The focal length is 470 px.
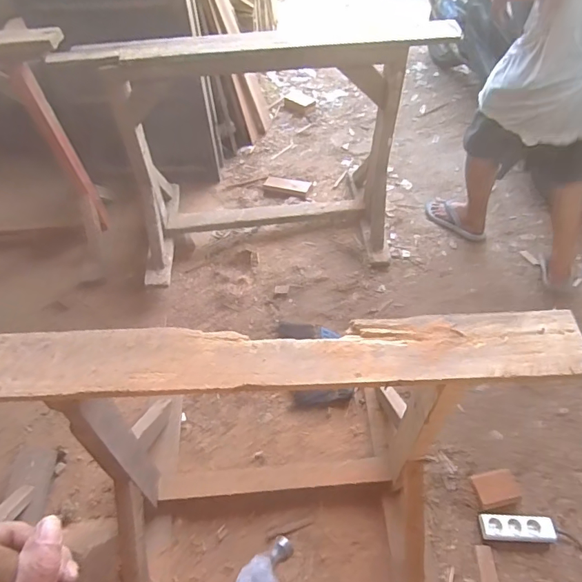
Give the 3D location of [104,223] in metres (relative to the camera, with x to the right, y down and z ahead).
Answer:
(-0.795, -0.287, 2.000)

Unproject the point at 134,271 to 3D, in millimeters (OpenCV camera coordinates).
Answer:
(-610, -76, 1822)

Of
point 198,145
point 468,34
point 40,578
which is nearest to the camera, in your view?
point 40,578

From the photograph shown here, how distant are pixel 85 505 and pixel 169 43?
1.421 m

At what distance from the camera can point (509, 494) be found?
131.9cm

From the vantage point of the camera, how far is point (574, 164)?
1.800 metres

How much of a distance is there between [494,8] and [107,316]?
2.166 metres

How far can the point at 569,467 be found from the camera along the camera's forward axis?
1388mm

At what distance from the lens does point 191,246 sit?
2.023 meters

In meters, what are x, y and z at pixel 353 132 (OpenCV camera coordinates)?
(0.322, -0.820, 2.419)

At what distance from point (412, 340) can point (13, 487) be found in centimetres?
133.2

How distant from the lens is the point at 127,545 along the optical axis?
112.8cm

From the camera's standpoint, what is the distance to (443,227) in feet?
6.551

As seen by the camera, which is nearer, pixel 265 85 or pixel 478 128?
pixel 478 128

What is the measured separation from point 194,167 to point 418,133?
113.0 centimetres

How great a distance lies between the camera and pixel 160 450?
1432 mm

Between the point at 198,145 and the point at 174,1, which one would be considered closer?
the point at 174,1

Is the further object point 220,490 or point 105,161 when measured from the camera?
point 105,161

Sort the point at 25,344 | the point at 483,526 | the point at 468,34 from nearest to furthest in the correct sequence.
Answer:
the point at 25,344 → the point at 483,526 → the point at 468,34

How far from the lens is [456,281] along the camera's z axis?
1751mm

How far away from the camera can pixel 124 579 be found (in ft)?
3.667

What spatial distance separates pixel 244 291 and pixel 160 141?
657 mm

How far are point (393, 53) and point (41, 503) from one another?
5.564ft
